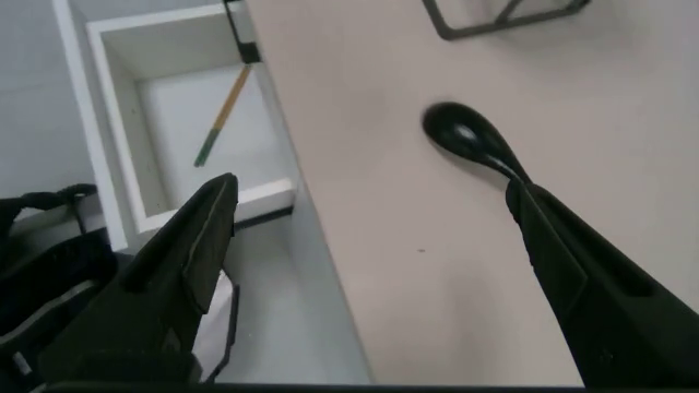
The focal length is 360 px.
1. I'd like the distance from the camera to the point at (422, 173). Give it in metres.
0.307
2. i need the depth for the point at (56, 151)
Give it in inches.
38.5
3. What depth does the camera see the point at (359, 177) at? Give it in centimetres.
28.9
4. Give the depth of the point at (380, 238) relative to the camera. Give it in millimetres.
283
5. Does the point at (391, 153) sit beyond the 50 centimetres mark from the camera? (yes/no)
no
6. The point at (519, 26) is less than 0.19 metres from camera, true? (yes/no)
no
